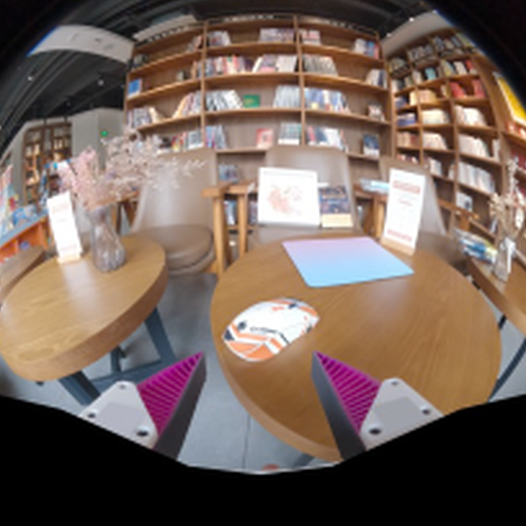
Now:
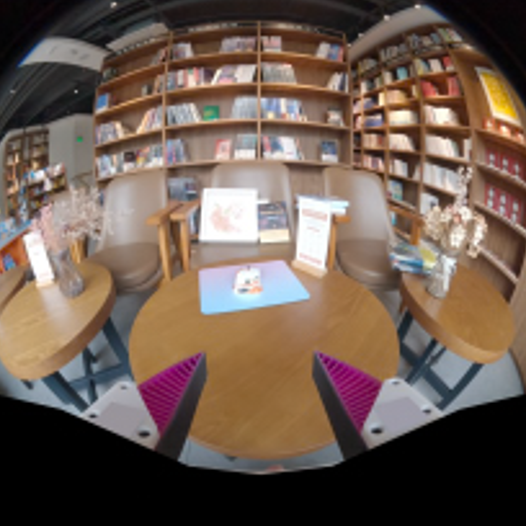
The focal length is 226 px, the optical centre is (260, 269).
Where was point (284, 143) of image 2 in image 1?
[328, 134]
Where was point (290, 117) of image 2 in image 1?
[333, 108]
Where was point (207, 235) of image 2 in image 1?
[265, 217]
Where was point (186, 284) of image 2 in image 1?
[271, 257]
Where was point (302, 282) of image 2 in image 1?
[398, 258]
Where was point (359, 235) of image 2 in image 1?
hidden
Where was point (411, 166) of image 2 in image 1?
[445, 165]
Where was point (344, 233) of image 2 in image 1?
hidden
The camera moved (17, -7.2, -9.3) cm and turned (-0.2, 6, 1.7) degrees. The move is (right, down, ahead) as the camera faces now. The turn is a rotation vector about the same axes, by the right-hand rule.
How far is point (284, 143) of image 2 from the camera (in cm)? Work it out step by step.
In image 1: (328, 134)
Lens distortion: too large to triangulate
Depth ≈ 175.6 cm
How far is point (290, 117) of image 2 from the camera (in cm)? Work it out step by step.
In image 1: (333, 108)
Lens distortion: too large to triangulate
Depth ≈ 162.7 cm
